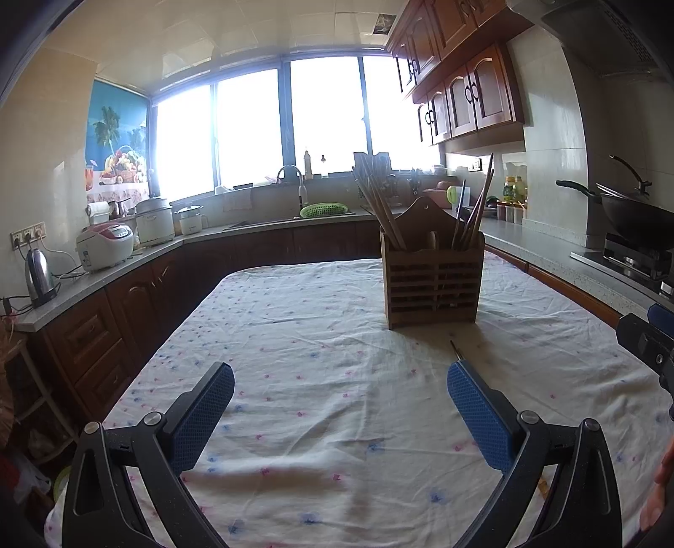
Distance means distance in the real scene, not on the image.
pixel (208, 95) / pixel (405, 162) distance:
1.90 m
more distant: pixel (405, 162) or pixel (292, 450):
pixel (405, 162)
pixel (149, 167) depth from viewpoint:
1.73 m
